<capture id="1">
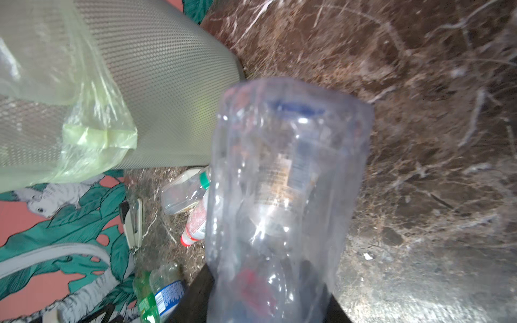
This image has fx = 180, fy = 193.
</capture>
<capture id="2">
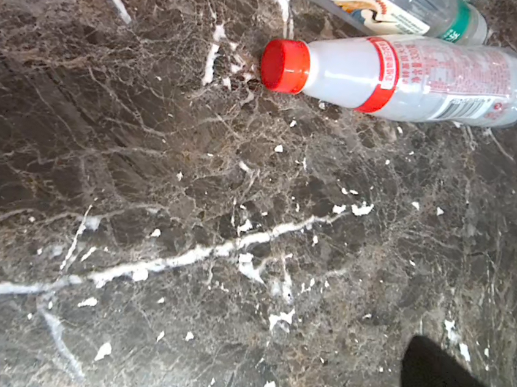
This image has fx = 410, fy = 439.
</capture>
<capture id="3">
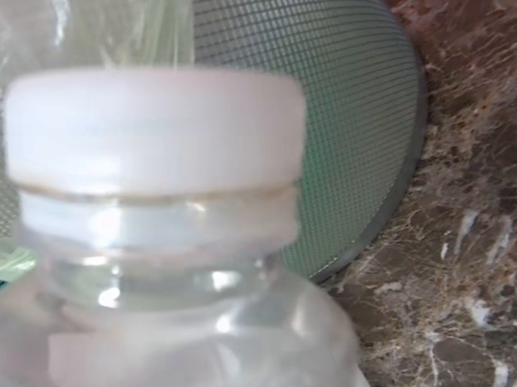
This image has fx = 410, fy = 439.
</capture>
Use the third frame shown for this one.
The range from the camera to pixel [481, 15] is 29.1 centimetres.
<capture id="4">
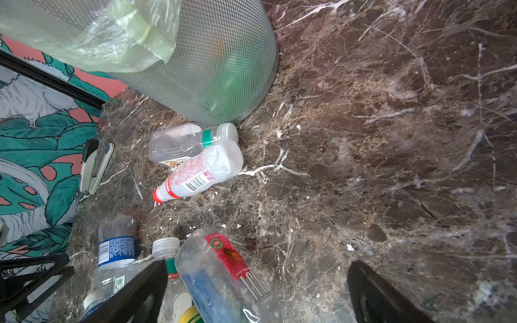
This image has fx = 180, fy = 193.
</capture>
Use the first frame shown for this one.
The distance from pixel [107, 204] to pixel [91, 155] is 73.7 centimetres.
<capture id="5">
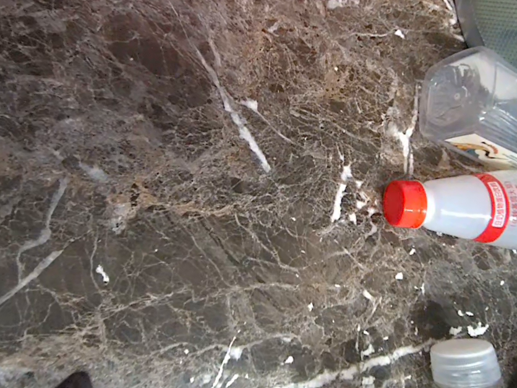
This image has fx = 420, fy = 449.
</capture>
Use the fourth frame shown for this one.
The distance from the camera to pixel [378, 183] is 20.1 centimetres.
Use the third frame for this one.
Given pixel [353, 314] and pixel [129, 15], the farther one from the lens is pixel [353, 314].
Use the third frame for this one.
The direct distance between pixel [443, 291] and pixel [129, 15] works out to 21.4 centimetres.
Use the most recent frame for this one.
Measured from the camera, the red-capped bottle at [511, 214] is 26.9 centimetres away.
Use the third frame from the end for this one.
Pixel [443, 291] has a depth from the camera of 25.2 centimetres.
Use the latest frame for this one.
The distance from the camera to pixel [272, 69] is 27.6 centimetres.
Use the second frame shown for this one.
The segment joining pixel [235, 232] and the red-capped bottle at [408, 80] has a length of 13.8 centimetres.
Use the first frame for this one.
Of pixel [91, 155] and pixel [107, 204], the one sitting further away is pixel [107, 204].
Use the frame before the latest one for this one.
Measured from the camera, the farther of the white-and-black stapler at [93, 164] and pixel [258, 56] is the white-and-black stapler at [93, 164].
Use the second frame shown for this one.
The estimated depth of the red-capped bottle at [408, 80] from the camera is 26.5 centimetres.
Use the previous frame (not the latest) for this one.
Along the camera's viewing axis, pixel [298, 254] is 22.0 centimetres out.
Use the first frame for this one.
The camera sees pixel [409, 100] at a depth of 16.6 centimetres.
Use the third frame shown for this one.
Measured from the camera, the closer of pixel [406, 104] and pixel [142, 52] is pixel [142, 52].
